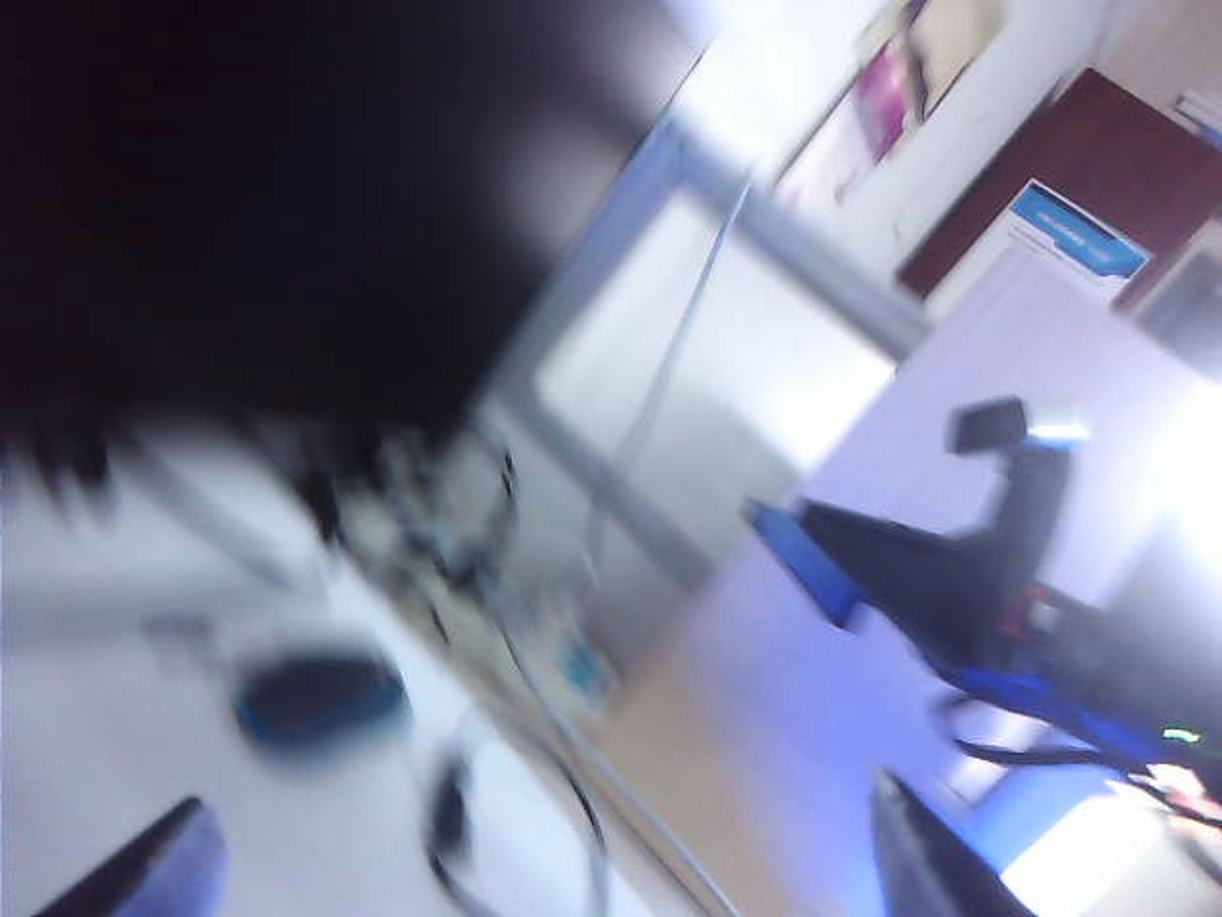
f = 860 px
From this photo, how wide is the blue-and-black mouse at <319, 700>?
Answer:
4.8cm.
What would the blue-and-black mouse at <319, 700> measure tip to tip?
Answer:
8.2cm.
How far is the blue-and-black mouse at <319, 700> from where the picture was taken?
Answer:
43.8cm.
